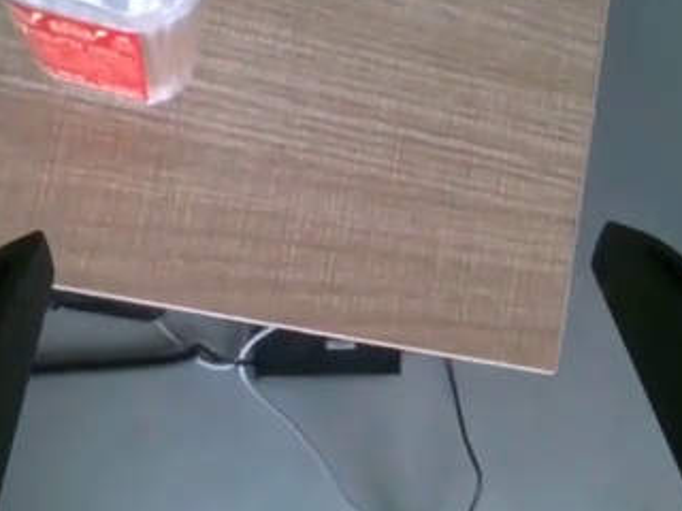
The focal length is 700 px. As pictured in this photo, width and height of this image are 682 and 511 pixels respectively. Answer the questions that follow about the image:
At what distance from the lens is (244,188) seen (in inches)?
9.57

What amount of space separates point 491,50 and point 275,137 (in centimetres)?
9.0

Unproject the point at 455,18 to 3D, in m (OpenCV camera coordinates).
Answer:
(0.042, -0.089, 0.270)

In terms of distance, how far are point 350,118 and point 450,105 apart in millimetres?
39

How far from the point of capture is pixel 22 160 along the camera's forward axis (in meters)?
0.225

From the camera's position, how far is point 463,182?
265mm

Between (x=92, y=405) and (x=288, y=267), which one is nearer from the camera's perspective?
(x=288, y=267)

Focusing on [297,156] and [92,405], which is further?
[92,405]

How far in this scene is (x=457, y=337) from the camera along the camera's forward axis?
0.260 m

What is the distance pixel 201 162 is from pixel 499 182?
0.111 metres

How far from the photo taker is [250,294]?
0.241m

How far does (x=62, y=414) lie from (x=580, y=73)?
84.7 cm

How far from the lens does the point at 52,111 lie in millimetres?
229

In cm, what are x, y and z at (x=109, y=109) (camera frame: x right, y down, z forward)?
(-7.9, -5.0, 23.4)

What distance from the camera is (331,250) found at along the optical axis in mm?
249

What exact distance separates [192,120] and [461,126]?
0.324 feet

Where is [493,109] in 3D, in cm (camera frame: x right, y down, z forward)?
(5.6, -5.4, 27.1)

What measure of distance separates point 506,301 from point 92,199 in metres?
0.153

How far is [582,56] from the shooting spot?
0.282 m

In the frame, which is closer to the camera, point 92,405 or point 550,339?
point 550,339

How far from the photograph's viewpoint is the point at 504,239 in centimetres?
26.7
